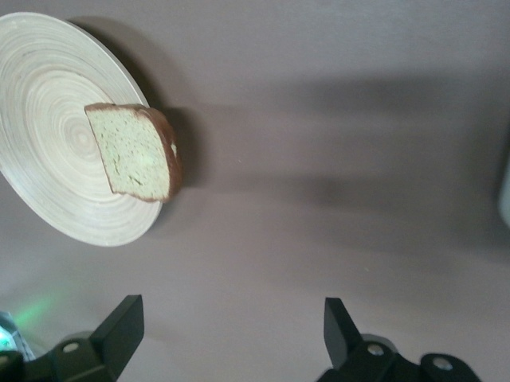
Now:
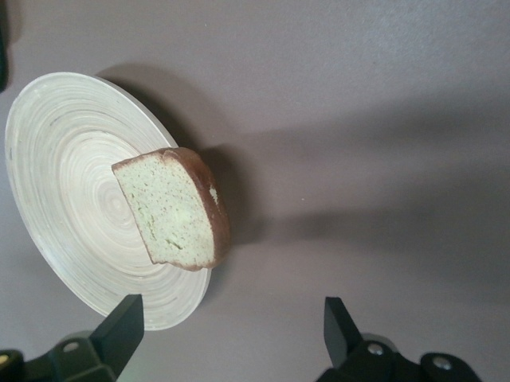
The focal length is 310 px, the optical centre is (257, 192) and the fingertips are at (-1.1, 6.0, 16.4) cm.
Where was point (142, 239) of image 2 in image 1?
[105, 171]
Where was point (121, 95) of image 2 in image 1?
[102, 51]
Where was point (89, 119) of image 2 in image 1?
[66, 60]
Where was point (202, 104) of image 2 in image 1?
[170, 71]
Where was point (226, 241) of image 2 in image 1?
[178, 183]
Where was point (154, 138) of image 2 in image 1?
[128, 93]
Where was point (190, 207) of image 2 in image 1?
[154, 155]
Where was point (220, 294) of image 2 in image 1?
[165, 223]
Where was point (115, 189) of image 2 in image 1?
[83, 125]
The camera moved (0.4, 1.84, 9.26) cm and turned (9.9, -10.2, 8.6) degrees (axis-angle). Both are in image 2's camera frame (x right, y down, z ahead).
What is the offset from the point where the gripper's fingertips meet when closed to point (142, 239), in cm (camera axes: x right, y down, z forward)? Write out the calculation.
Match in image 1: (105, 171)
Lens distortion: small
Corrected for the turn = (105, 171) rotated by (-9.9, 10.2, -8.6) degrees = (170, 242)
Shift in x = 170 - 142 = 28 px
Pixels from centre = 170 - 257 = -87 px
Depth = (focal length * move right - pixels from centre * move ahead) / shift = (310 * 0.4 - (-87) * 9.26) / 28 = (124 - (-805.62)) / 28 = 929.62 / 28 = 33.2 cm
Right of the camera = (x - centre x) * depth / focal length = (142 - 257) * 33.2 / 310 = -12.3 cm
Down from the camera = (y - centre y) * depth / focal length = (239 - 192) * 33.2 / 310 = 5.0 cm
Offset = (right, down, depth) - fingertips = (-12.3, 5.0, 33.2) - (-1.1, 6.0, 16.4) = (-11.2, -1.0, 16.8) cm
Between the fingers? no
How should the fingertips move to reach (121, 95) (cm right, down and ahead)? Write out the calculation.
Match in image 1: (102, 51)
Lens distortion: small
Corrected for the turn = (102, 51) rotated by (-9.9, 10.2, -8.6) degrees = (159, 136)
Shift in y = 136 - 95 = 41 px
Pixels from centre = 136 - 192 = -56 px
Depth = (focal length * move down - pixels from centre * move ahead) / shift = (310 * 1.84 - (-56) * 9.26) / 41 = (570.4 - (-518.56)) / 41 = 1088.96 / 41 = 26.6 cm
Right of the camera: about -11.8 cm
Down from the camera: about -8.4 cm
Offset = (right, down, depth) - fingertips = (-11.8, -8.4, 26.6) - (-1.1, 6.0, 16.4) = (-10.7, -14.4, 10.2) cm
Between the fingers? no
